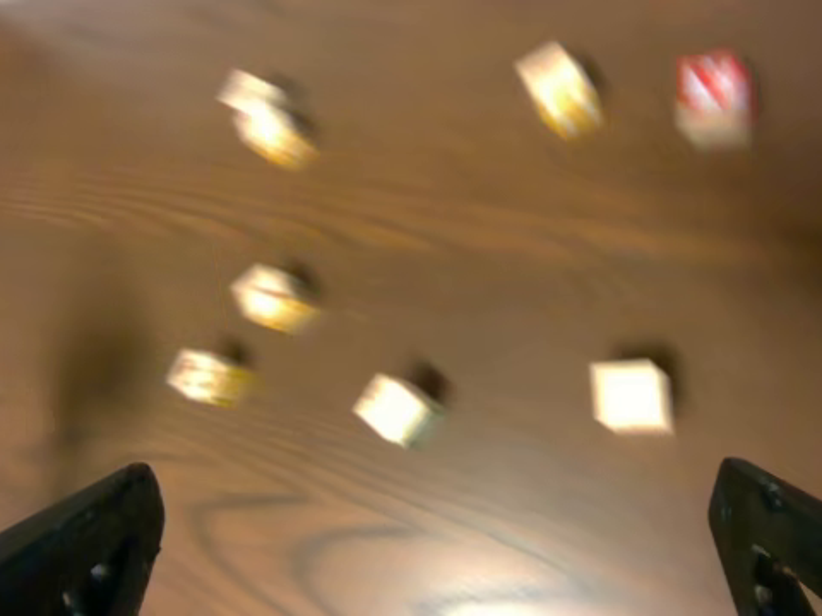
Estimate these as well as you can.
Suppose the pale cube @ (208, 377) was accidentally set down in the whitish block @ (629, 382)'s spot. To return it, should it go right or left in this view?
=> Left
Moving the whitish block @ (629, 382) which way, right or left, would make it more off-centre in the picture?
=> Right
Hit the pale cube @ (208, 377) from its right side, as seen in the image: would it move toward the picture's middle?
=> No
